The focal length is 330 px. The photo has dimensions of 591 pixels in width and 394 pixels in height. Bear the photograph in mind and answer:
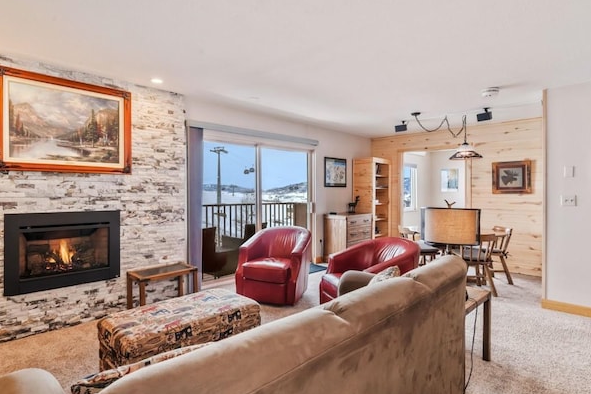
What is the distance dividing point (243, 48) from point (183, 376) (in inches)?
97.1

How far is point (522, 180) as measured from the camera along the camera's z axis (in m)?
5.36

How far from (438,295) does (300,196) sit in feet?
14.3

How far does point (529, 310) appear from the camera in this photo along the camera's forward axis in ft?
11.9

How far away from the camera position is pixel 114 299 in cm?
338

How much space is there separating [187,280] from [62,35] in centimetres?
272

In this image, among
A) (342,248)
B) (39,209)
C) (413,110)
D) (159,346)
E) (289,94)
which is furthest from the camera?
(342,248)

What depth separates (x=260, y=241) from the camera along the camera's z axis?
4068 millimetres

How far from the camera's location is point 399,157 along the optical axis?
669 cm

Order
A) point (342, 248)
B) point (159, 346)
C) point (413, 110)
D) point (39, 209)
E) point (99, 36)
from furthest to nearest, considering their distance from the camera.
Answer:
point (342, 248)
point (413, 110)
point (39, 209)
point (99, 36)
point (159, 346)

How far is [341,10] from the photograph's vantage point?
2.06 m

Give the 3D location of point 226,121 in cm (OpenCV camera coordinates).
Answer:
(-92, -101, 442)

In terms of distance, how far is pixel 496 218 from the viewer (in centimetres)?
557

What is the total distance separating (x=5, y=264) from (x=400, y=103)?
443 centimetres

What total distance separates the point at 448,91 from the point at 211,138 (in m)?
2.88

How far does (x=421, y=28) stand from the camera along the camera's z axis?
2.30 metres

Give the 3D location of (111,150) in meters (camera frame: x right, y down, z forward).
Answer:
(-1.87, -0.47, 3.33)

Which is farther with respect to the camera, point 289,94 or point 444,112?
point 444,112

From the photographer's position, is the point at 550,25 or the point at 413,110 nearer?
the point at 550,25

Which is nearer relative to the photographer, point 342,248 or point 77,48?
point 77,48

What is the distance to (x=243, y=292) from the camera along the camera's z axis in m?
3.76

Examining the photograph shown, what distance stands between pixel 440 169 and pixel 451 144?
2555mm

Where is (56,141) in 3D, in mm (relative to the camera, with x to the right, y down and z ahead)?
(-2187, -508, 2986)
